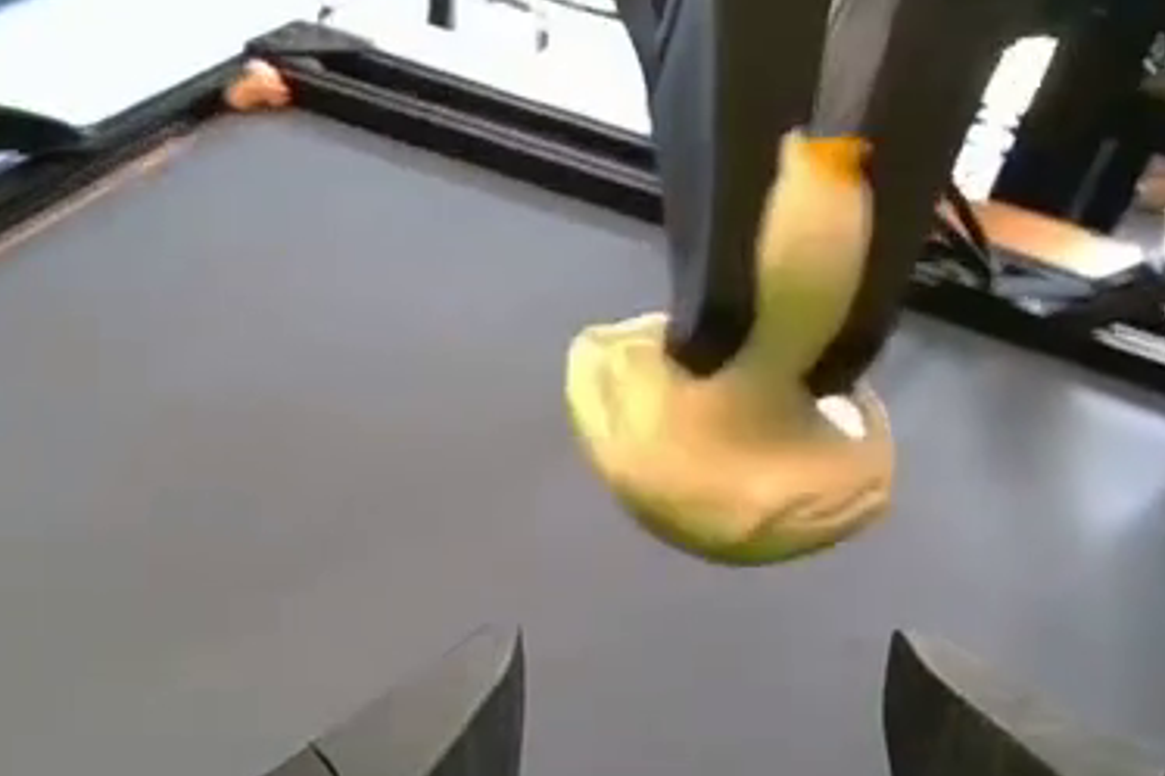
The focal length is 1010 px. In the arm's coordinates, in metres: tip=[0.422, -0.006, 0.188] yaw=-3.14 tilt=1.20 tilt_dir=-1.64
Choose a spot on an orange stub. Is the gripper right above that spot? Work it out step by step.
Orange stub: pixel (836, 157)
Going straight down, the gripper lands at: (694, 684)
Offset right in the picture ≈ 0.000 m
Offset up in the picture ≈ 0.010 m
Picture right, in the arm's axes = (cos(yaw), sin(yaw)) = (cos(-3.14), sin(-3.14)) = (-1.000, -0.002)
Picture up, in the arm's axes = (-sin(yaw), cos(yaw)) = (0.002, -1.000)
Move = offset right × picture right + offset up × picture up = 0.000 × (-1.000, -0.002) + 0.010 × (0.002, -1.000) = (0.000, -0.010) m
New position = tip + move = (0.422, -0.006) + (0.000, -0.010) = (0.422, -0.016) m
Distance to move = √(0.000² + (-0.010)²) = 0.010 m
Lined up (within 0.02 m)? 0.010 < 0.02, so yes
